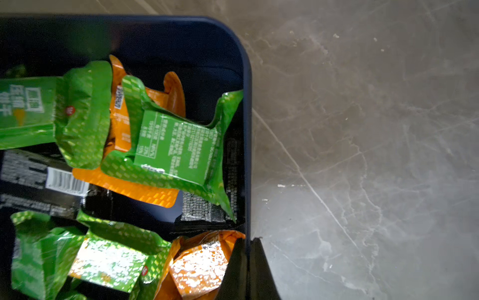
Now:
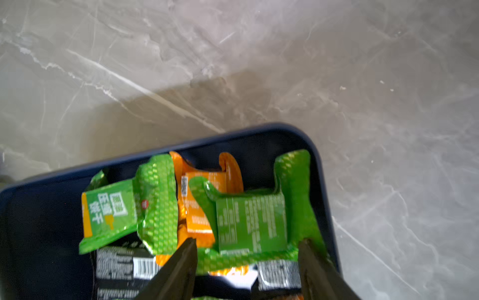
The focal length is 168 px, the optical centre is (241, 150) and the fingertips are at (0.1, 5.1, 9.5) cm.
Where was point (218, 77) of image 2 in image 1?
out of view
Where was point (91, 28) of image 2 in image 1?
out of view
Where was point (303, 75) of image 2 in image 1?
[300, 11]
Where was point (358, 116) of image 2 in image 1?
[344, 70]
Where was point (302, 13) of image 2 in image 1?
out of view
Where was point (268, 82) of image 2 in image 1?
[262, 9]
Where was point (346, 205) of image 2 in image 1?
[312, 157]
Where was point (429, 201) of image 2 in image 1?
[388, 168]
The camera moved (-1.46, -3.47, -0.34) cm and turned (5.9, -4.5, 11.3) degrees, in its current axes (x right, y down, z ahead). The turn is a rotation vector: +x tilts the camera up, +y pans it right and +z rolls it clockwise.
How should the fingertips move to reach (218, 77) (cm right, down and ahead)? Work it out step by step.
In image 1: out of view, so can't triangulate
Estimated depth ≈ 14.2 cm
Right of the camera ≈ -2.0 cm
Down from the camera ≈ -5.7 cm
From the fingertips = (right, down, depth) - fingertips = (-2.0, -5.7, 14.2) - (0.1, 5.1, 9.5) = (-2.1, -10.8, 4.7) cm
Between the fingers? no
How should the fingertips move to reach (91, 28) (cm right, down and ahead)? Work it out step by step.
In image 1: out of view, so can't triangulate
Estimated depth ≈ 15.2 cm
Right of the camera ≈ -13.7 cm
Down from the camera ≈ -10.3 cm
From the fingertips = (right, down, depth) - fingertips = (-13.7, -10.3, 15.2) - (0.1, 5.1, 9.5) = (-13.8, -15.4, 5.7) cm
Between the fingers? no
